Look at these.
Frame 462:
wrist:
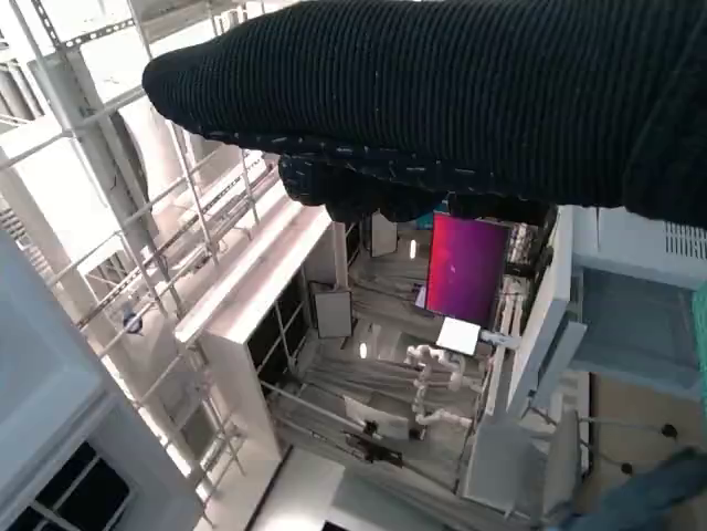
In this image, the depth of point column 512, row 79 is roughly 6.1 centimetres.
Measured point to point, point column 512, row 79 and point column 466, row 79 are 0.6 centimetres apart.
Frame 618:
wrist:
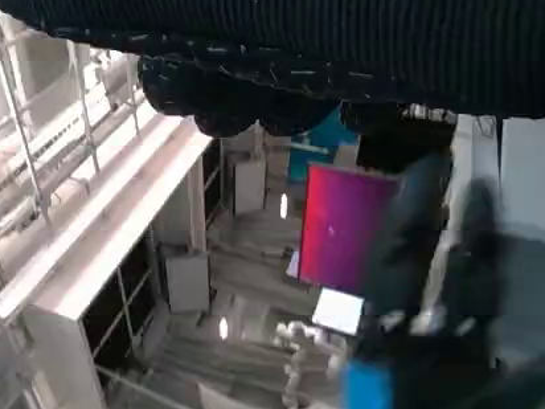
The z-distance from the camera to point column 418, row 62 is 6.4 centimetres.
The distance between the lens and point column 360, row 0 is 6.2 centimetres.
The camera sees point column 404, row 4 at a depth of 6.1 centimetres.
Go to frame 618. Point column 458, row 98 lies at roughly 6.5 centimetres from the camera.
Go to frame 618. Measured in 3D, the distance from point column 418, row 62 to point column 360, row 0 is 1.0 centimetres.
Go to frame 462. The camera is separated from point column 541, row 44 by 6.0 centimetres.
